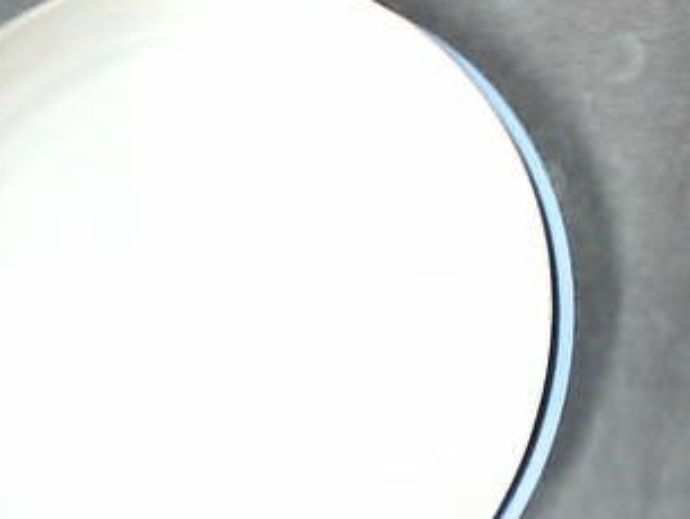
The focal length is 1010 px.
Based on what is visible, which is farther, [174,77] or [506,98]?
[174,77]

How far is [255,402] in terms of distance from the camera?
0.973 feet

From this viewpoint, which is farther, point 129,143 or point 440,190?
point 129,143

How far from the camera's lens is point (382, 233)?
299mm

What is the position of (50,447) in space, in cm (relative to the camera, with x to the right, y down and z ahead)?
(-8.8, 5.7, 30.7)

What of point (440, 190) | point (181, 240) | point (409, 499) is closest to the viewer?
point (409, 499)

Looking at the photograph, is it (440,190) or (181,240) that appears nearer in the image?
(440,190)

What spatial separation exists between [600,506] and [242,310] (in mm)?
118

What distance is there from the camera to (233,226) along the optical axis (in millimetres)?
312

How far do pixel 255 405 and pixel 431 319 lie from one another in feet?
0.189

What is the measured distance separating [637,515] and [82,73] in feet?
0.692

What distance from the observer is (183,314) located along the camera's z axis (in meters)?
0.309

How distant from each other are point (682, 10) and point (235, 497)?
190 mm

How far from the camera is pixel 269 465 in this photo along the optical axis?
0.953ft

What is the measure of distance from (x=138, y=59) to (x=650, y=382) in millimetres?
182

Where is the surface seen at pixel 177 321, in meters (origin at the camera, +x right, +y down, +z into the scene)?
(-0.051, 0.019, 0.309)

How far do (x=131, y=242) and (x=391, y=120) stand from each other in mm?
88

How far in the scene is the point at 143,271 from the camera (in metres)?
0.315

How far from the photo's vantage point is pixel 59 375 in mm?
313

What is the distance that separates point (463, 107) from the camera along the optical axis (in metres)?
0.284

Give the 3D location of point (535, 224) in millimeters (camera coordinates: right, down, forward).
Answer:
(50, -9, 266)

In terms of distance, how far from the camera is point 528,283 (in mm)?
269

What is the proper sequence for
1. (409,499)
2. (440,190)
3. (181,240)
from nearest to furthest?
(409,499) → (440,190) → (181,240)
